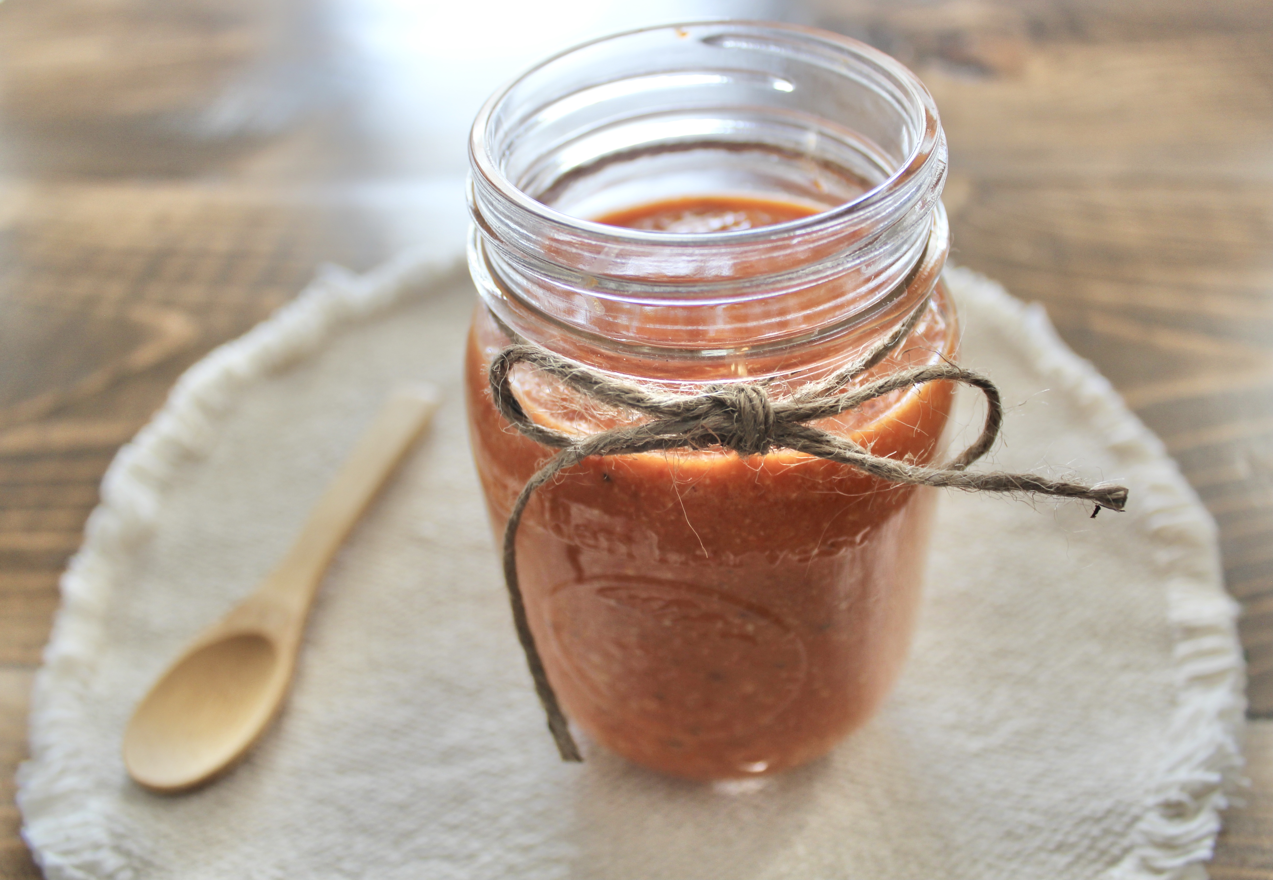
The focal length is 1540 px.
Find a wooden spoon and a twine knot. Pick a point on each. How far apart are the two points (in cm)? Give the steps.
Wooden spoon: at (261, 627), depth ≈ 31.8 cm
Twine knot: at (740, 436), depth ≈ 21.7 cm
Offset in the image plane ≈ 10.0 cm
Depth offset = 31.8 - 21.7 = 10.1 cm
Straight-line distance = √(offset in the image plane² + depth offset²) = √(10.0² + 10.1²) = 14.2 cm
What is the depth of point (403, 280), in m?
0.400
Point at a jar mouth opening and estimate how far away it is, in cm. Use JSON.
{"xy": [740, 237], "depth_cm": 21.7}
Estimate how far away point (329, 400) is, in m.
0.377
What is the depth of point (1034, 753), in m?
0.292
